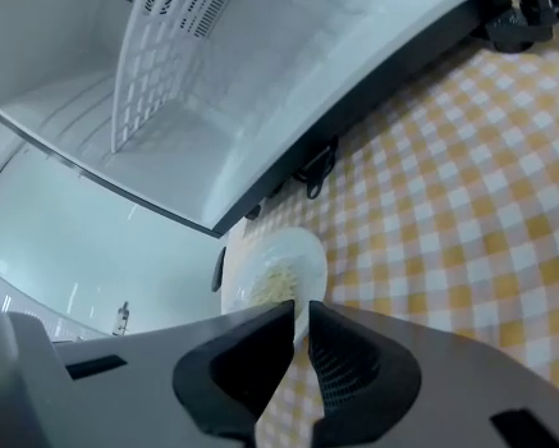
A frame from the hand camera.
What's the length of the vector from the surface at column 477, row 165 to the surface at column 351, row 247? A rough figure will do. The distance is about 0.10m.
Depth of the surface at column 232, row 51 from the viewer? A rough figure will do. The camera is 0.24m from the surface at column 232, row 51.
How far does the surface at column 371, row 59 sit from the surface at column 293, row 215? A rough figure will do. Close to 0.17m.
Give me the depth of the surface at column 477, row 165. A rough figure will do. The camera is 0.07m from the surface at column 477, row 165.
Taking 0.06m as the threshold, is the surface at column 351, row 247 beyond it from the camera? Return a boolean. true
